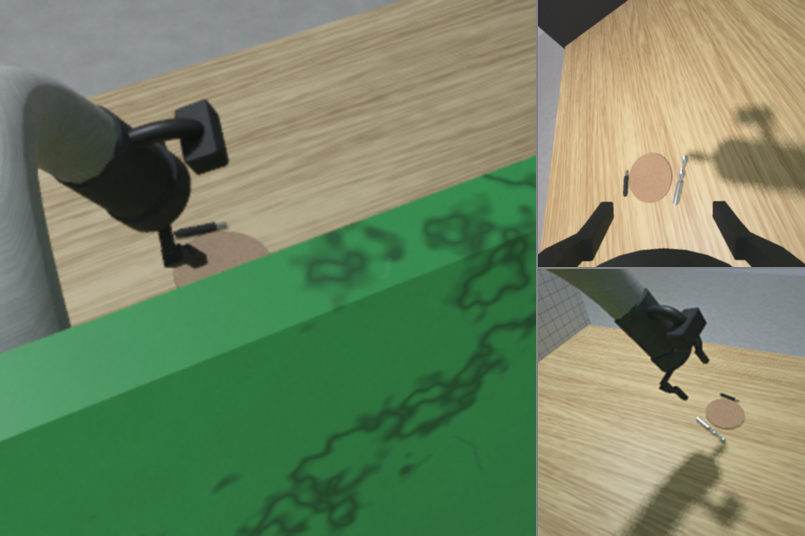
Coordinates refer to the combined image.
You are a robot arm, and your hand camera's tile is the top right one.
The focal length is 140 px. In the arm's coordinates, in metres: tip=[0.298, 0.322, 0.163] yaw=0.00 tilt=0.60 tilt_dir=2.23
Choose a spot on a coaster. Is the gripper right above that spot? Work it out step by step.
Coaster: at (650, 178)
Spot straight below the gripper: (700, 196)
Error right in the picture ≈ -0.091 m
Error up in the picture ≈ 0.031 m
Picture right, in the arm's axes = (cos(yaw), sin(yaw)) = (cos(0.00), sin(0.00)) = (1.000, 0.000)
Picture up, in the arm's axes = (-sin(yaw), cos(yaw)) = (0.000, 1.000)
Move = error right × picture right + error up × picture up = -0.091 × (1.000, 0.000) + 0.031 × (0.000, 1.000) = (-0.091, 0.031) m
Target = tip + move = (0.298, 0.322) + (-0.091, 0.031) = (0.207, 0.353) m
Length of the move = √((-0.091)² + 0.031²) = 0.096 m
Lined up (within 0.02 m)? 0.096 ≥ 0.02, so no
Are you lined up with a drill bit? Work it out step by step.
Drill bit: at (679, 183)
Spot straight below the gripper: (700, 196)
Error right in the picture ≈ -0.032 m
Error up in the picture ≈ 0.021 m
Picture right, in the arm's axes = (cos(yaw), sin(yaw)) = (cos(0.00), sin(0.00)) = (1.000, 0.000)
Picture up, in the arm's axes = (-sin(yaw), cos(yaw)) = (0.000, 1.000)
Move = error right × picture right + error up × picture up = -0.032 × (1.000, 0.000) + 0.021 × (0.000, 1.000) = (-0.032, 0.021) m
Target = tip + move = (0.298, 0.322) + (-0.032, 0.021) = (0.266, 0.343) m
Length of the move = √((-0.032)² + 0.021²) = 0.038 m
Lined up (within 0.02 m)? 0.038 ≥ 0.02, so no
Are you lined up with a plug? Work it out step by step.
Plug: at (625, 184)
Spot straight below the gripper: (700, 196)
Error right in the picture ≈ -0.146 m
Error up in the picture ≈ 0.021 m
Picture right, in the arm's axes = (cos(yaw), sin(yaw)) = (cos(0.00), sin(0.00)) = (1.000, 0.000)
Picture up, in the arm's axes = (-sin(yaw), cos(yaw)) = (0.000, 1.000)
Move = error right × picture right + error up × picture up = -0.146 × (1.000, 0.000) + 0.021 × (0.000, 1.000) = (-0.146, 0.021) m
Target = tip + move = (0.298, 0.322) + (-0.146, 0.021) = (0.152, 0.343) m
Length of the move = √((-0.146)² + 0.021²) = 0.148 m
Lined up (within 0.02 m)? 0.148 ≥ 0.02, so no
